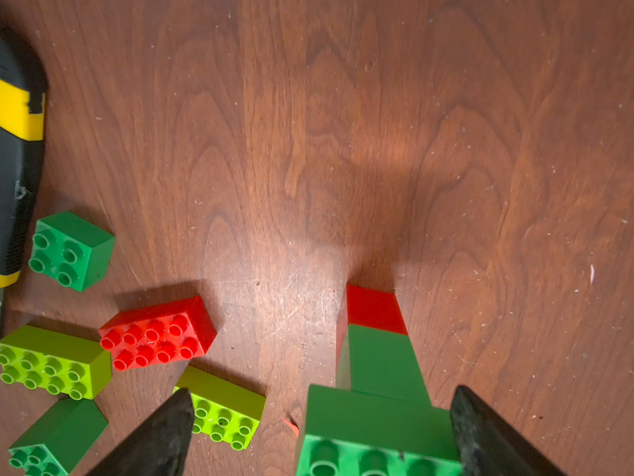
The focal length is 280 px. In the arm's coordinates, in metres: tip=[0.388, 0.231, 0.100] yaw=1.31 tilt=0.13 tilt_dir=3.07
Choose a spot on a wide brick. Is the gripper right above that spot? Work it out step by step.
Wide brick: at (375, 436)
Spot straight below the gripper: (325, 403)
Gap right in the image ~ 0.016 m
Gap up in the image ~ -0.004 m
Image right, in the arm's axes = (cos(yaw), sin(yaw)) = (cos(1.31), sin(1.31)) = (0.258, 0.966)
Image up, in the arm's axes = (-sin(yaw), cos(yaw)) = (-0.966, 0.258)
Move = gap right * image right + gap up * image up = 0.016 * (0.258, 0.966) + (-0.004) * (-0.966, 0.258) = (0.008, 0.014) m
Goal = tip + move = (0.388, 0.231) + (0.008, 0.014) = (0.396, 0.245) m
Length of the move = sqrt(0.008**2 + 0.014**2) = 0.016 m
Lined up (within 0.02 m)? 0.016 < 0.02, so yes
